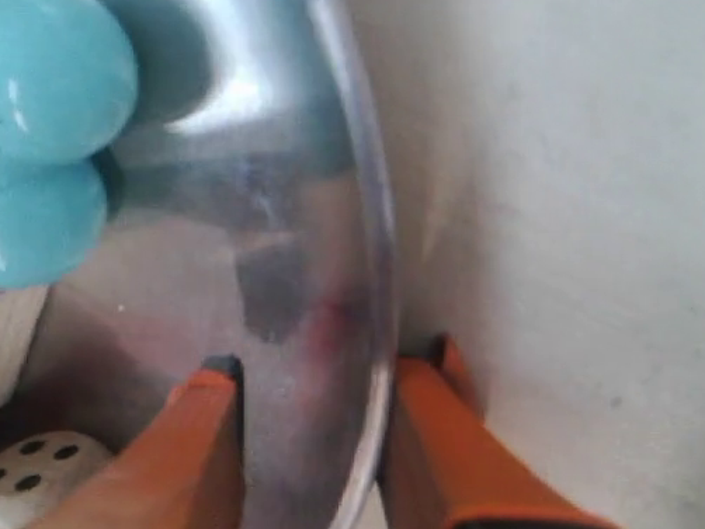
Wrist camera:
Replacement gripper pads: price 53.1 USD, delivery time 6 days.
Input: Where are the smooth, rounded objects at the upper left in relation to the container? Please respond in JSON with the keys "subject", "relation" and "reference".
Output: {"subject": "rounded teal objects", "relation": "in", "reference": "bowl"}
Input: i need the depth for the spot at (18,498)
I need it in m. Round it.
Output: 0.14 m.
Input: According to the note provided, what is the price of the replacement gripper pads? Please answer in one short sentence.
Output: The replacement gripper pads are priced at 53.1 USD.
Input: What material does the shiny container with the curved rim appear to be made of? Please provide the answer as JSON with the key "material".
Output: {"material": "metal"}
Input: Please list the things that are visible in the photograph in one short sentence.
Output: The photograph shows a shiny bowl, two rounded teal objects, a whitish object with dark spots, part of a pale object at the left edge, orange gripper fingers and a pale surface.
